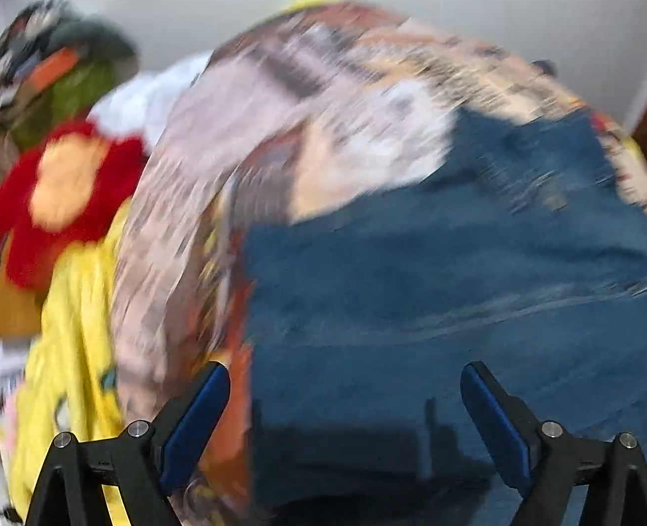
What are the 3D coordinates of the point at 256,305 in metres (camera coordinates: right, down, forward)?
(-0.048, 0.030, 0.214)

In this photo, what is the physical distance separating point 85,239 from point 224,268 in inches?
9.14

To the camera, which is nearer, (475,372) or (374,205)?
(475,372)

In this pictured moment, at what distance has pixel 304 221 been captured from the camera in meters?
0.266

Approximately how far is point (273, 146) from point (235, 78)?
217 millimetres

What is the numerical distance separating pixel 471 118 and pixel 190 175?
286mm

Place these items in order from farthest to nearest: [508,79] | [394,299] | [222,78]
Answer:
1. [222,78]
2. [508,79]
3. [394,299]

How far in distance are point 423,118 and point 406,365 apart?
251 millimetres

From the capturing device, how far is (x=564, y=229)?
0.190 meters

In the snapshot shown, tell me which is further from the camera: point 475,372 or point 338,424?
point 338,424

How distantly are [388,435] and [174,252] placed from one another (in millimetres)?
228

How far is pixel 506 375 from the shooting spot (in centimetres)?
15.4

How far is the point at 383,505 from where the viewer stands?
131mm

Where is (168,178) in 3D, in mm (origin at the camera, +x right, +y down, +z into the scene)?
(-172, -95, 299)

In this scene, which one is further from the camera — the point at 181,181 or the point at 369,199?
the point at 181,181

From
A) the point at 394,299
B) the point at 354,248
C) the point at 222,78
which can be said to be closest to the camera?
the point at 394,299

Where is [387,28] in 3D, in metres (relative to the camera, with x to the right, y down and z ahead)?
(0.108, -0.440, 0.437)

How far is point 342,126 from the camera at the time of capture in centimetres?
29.0

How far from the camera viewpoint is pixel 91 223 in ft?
1.020

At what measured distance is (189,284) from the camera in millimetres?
234

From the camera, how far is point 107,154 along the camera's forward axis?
1.145 ft

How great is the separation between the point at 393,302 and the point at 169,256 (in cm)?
19.5

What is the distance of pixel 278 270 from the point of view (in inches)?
9.21
